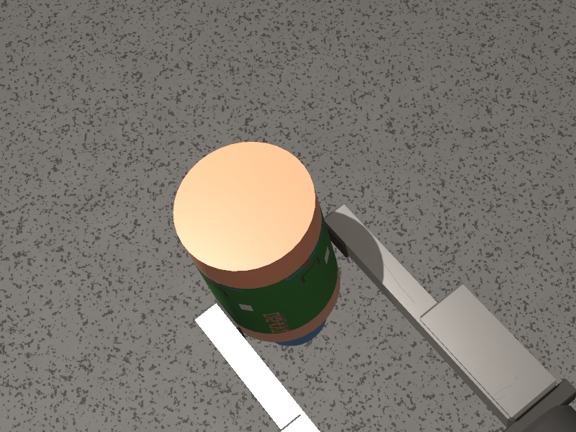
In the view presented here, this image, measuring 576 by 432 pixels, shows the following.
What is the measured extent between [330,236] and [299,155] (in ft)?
3.71

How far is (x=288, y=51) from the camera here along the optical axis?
1.58 meters

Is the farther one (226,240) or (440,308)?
(440,308)

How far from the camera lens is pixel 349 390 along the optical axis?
134.8cm

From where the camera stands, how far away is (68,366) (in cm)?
135.7

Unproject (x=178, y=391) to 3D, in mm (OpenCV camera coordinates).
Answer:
(-147, 236, 1344)

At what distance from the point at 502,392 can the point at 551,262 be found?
3.752ft

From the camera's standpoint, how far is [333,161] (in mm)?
1499

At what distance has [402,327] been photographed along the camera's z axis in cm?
138.7

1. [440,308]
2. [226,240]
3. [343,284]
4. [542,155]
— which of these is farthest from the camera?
[542,155]

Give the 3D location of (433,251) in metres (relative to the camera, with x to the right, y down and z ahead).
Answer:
(0.210, 0.051, 1.437)

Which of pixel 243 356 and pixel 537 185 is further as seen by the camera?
pixel 537 185

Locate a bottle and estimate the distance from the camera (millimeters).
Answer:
[260,240], 323 millimeters

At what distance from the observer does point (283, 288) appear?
0.34 meters

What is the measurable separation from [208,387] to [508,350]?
1.04m

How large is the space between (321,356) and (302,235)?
1.06 metres

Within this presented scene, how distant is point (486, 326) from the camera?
0.34 m

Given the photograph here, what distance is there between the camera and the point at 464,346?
34.0 centimetres
